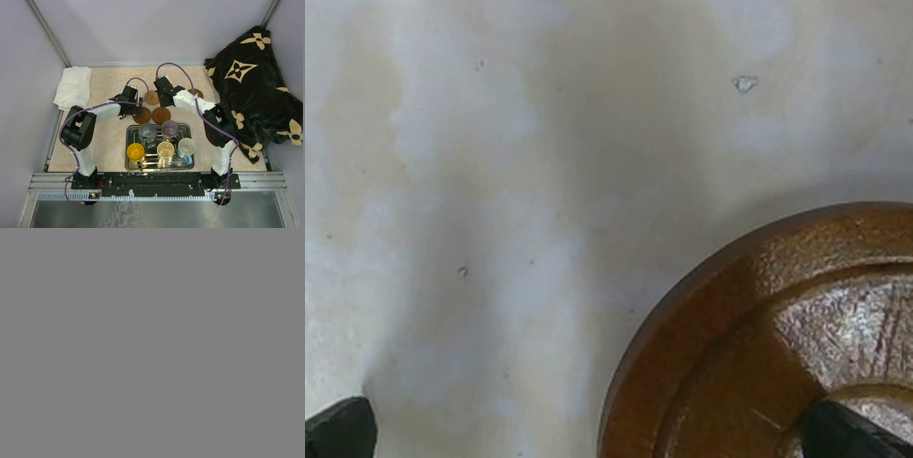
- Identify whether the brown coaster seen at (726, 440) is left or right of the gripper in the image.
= right
